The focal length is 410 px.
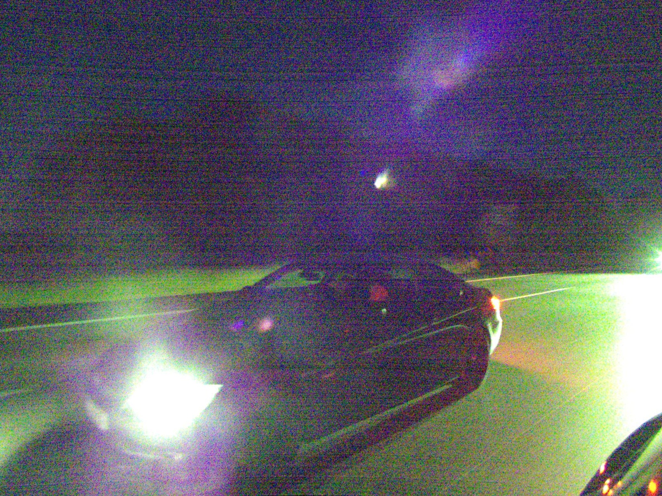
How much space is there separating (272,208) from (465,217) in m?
22.8

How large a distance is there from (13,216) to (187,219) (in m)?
9.13

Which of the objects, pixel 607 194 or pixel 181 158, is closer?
pixel 181 158

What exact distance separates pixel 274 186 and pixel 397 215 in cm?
1310

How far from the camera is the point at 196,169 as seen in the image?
22883 mm

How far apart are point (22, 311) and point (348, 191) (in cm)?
2432

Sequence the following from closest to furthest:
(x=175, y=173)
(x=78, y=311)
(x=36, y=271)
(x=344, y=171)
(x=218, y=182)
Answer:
(x=78, y=311) < (x=36, y=271) < (x=175, y=173) < (x=218, y=182) < (x=344, y=171)

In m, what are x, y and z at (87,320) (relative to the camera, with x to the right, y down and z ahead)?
(-4.93, 1.42, 7.98)

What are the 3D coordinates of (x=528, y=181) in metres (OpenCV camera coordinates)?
(28.93, -9.40, 62.69)

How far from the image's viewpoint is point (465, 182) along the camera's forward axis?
1801 inches

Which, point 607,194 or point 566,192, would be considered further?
point 607,194

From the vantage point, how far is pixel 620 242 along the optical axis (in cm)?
7433

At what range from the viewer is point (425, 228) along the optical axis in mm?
35732

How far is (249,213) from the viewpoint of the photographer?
85.7 feet

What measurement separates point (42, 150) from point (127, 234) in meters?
7.08

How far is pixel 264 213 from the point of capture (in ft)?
84.8

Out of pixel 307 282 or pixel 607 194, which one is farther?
pixel 607 194

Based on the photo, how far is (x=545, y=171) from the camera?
71.5m

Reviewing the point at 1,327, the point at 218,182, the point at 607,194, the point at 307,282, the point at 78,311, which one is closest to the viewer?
the point at 307,282

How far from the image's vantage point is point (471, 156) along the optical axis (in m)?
46.3

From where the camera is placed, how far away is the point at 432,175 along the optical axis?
44.3 m

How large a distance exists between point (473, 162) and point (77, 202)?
39210 millimetres

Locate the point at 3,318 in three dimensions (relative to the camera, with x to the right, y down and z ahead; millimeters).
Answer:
(-6857, 1432, 8144)
